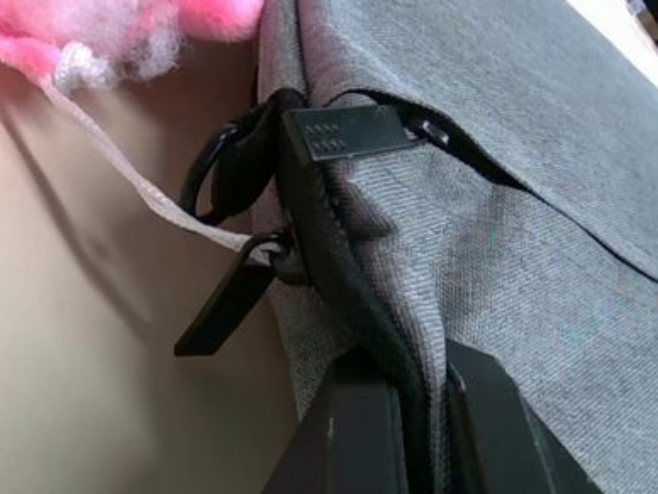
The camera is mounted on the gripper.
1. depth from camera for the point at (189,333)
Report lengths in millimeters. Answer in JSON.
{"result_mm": 113}
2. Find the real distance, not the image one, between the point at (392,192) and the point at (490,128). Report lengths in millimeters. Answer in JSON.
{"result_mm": 50}
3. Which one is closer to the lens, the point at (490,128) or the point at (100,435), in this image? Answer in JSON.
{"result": "point at (100,435)"}
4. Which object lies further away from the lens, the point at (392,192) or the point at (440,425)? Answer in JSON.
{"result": "point at (392,192)"}
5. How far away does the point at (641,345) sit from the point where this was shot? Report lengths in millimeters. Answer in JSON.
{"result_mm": 135}
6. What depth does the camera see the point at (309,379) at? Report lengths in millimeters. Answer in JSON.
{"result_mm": 91}
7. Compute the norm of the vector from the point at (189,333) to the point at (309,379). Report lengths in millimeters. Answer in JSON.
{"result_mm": 30}
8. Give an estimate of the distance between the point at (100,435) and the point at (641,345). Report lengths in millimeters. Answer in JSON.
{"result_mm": 105}
